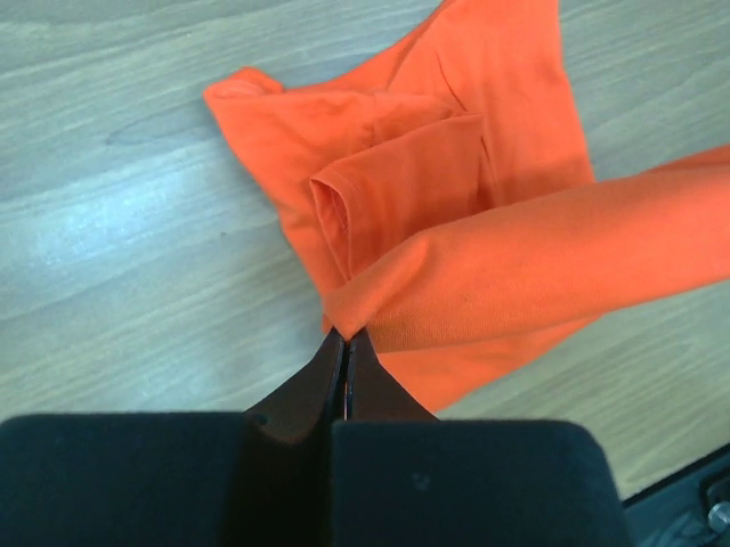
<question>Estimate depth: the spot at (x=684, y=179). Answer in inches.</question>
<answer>5.9</answer>
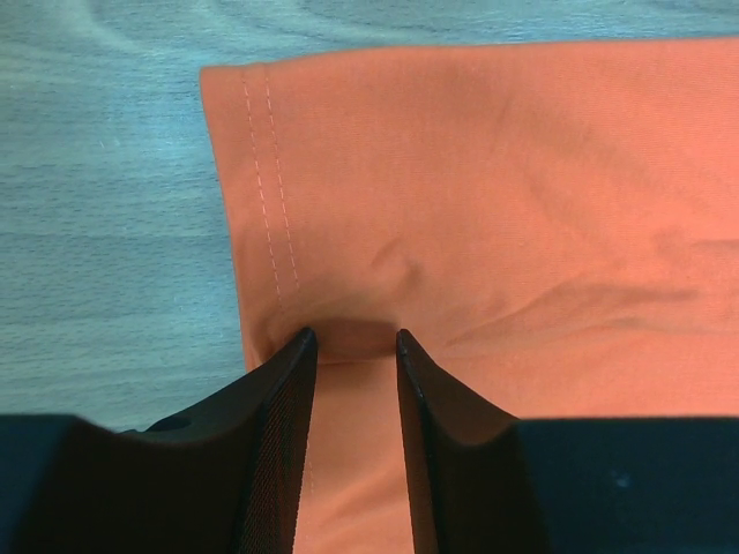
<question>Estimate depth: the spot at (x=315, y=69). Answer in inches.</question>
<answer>5.2</answer>
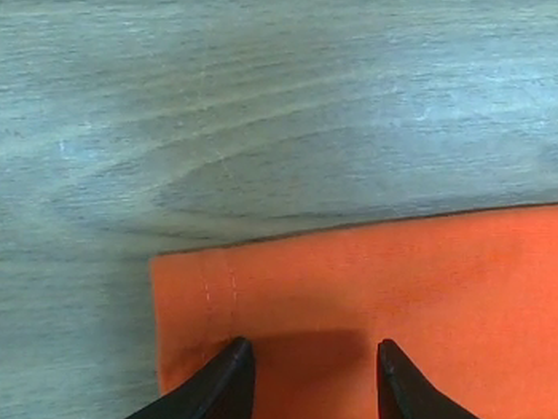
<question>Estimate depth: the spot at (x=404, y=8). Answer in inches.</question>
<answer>5.8</answer>
